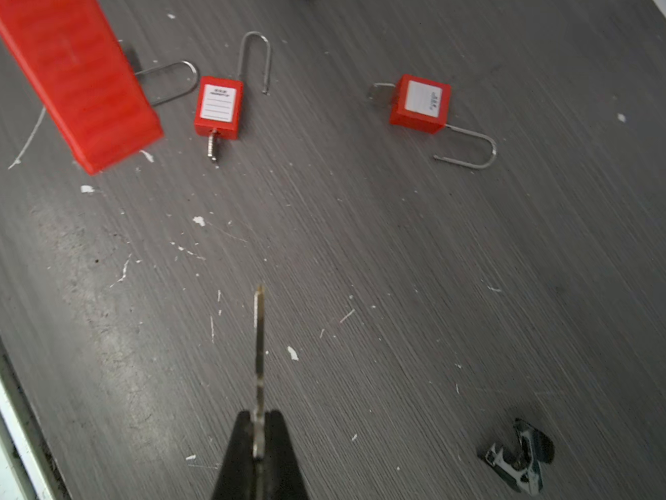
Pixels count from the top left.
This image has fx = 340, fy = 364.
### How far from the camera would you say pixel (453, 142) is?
0.354 metres

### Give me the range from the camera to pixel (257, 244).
0.299 metres

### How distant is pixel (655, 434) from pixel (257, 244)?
0.379 metres

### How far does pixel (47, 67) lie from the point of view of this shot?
0.055 metres

